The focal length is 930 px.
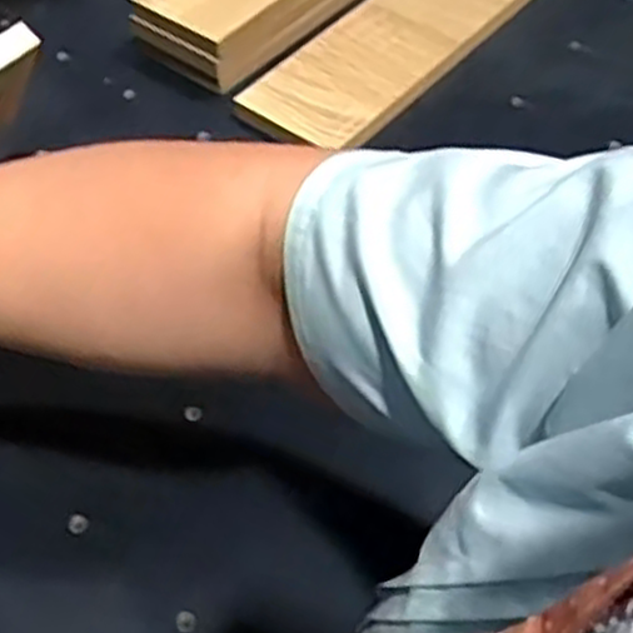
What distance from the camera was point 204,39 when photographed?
64.0cm

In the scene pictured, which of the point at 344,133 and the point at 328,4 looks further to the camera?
the point at 328,4

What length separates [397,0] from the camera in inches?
27.59

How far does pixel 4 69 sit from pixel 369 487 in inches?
11.67

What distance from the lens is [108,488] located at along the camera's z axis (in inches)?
18.87

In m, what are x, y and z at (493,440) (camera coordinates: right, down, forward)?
(0.050, 0.035, 0.266)

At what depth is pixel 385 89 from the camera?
649 millimetres

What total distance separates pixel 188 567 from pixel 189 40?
0.374 metres

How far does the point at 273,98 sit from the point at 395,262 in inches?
14.83

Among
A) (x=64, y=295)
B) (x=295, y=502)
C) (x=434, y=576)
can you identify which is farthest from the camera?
(x=295, y=502)

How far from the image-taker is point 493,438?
265mm

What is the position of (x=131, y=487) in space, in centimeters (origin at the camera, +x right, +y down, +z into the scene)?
(-9.5, 8.7, 48.0)

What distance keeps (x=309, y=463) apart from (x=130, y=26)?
0.391m

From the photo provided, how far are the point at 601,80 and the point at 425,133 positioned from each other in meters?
0.132

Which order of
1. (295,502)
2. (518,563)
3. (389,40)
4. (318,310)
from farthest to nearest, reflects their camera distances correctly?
1. (389,40)
2. (295,502)
3. (318,310)
4. (518,563)

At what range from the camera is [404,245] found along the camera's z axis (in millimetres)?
290

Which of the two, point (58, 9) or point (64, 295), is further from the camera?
point (58, 9)

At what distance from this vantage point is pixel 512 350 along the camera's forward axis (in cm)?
26.1

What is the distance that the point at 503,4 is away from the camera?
0.724 m

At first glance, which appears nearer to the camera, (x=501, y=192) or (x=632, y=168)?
(x=632, y=168)

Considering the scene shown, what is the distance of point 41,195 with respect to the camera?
0.353 metres

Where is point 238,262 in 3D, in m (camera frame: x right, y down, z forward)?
(-0.028, -0.020, 0.337)

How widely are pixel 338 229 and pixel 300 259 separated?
20 mm
